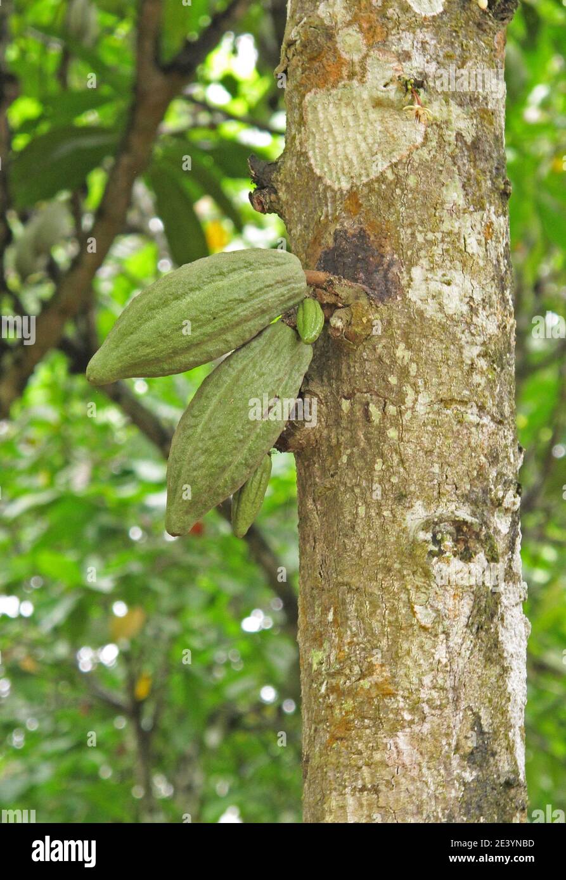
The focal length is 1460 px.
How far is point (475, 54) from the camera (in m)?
1.076
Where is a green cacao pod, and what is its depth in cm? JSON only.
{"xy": [199, 314], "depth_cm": 102.8}
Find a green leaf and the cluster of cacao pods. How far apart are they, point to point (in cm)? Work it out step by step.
Green leaf: pixel (58, 161), depth: about 201.9 cm
Cluster of cacao pods: pixel (229, 390), depth: about 102.8 cm
Gap in the image plane: about 44.5 cm
Depth gap = 201.9 - 102.8 = 99.1 cm
Total distance = sqrt(gap in the image plane^2 + depth gap^2) = sqrt(44.5^2 + 99.1^2) = 108.6 cm
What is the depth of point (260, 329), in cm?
105.6
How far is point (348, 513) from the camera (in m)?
0.991
